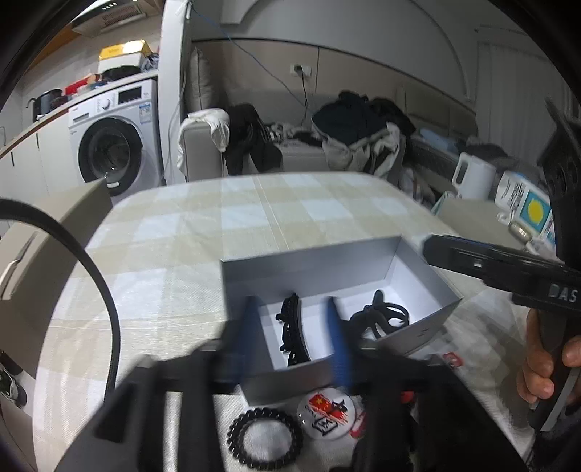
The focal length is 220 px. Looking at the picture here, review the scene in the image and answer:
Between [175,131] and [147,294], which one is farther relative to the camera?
[175,131]

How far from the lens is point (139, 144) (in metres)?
0.894

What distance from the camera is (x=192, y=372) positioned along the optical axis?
0.060m

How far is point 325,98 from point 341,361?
1.939 meters

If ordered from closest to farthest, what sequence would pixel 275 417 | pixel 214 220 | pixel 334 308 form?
pixel 334 308, pixel 275 417, pixel 214 220

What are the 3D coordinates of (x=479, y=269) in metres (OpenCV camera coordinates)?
(0.107, 0.012, 0.092)

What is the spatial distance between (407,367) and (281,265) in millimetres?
139

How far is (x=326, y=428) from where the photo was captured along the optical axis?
119 millimetres

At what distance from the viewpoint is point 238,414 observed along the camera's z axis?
0.128 meters

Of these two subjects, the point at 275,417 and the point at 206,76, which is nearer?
the point at 275,417

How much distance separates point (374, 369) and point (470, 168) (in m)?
1.021

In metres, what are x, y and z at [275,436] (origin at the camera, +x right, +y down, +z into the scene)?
(-0.010, 0.134, 0.116)

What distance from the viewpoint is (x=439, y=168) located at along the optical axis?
1533 millimetres

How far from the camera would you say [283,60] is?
131.3 centimetres

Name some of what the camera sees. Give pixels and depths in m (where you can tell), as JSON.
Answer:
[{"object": "round table", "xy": [254, 203], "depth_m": 0.396}, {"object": "black hair comb clip", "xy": [291, 330], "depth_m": 0.184}, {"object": "white round badge", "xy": [329, 410], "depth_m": 0.129}, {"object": "black spiral hair tie", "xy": [265, 436]}, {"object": "grey open box", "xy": [309, 269], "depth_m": 0.203}, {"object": "washing machine", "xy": [116, 142], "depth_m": 0.891}]

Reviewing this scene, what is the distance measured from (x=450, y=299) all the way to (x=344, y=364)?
0.148 m

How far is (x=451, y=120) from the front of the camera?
186.7cm

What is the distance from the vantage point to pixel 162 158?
1083mm
